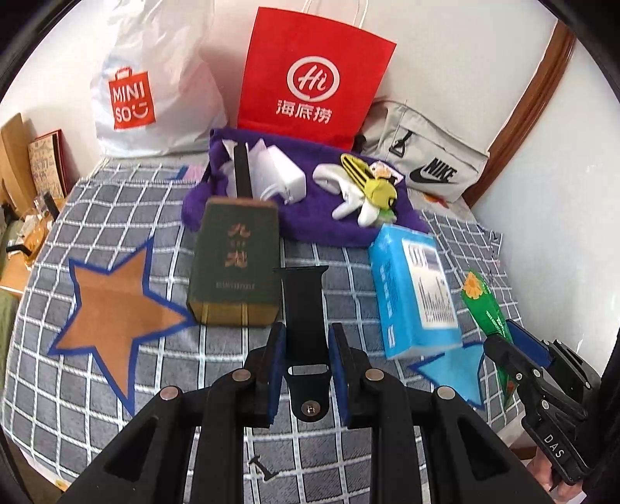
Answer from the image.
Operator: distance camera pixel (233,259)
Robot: It's roughly 196 millimetres from the lens.
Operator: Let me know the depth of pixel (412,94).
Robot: Depth: 412 millimetres.
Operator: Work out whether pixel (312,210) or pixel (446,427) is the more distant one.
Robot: Pixel (312,210), by depth.
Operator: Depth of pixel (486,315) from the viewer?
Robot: Estimated at 124 millimetres.
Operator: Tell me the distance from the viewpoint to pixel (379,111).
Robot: 392 millimetres from the camera.
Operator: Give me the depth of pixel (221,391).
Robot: 70 millimetres from the camera.
